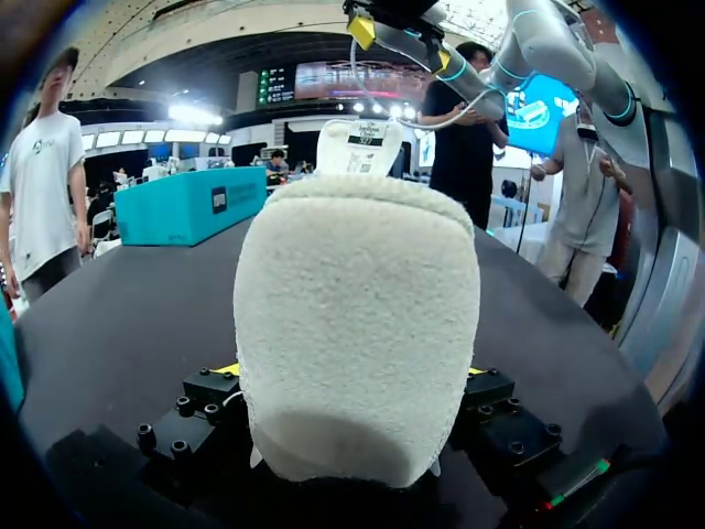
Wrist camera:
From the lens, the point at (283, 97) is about four hundred thirty-six centimetres away.
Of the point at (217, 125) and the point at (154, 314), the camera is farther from the point at (217, 125).
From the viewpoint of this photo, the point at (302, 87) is four hundred twenty-two centimetres away.
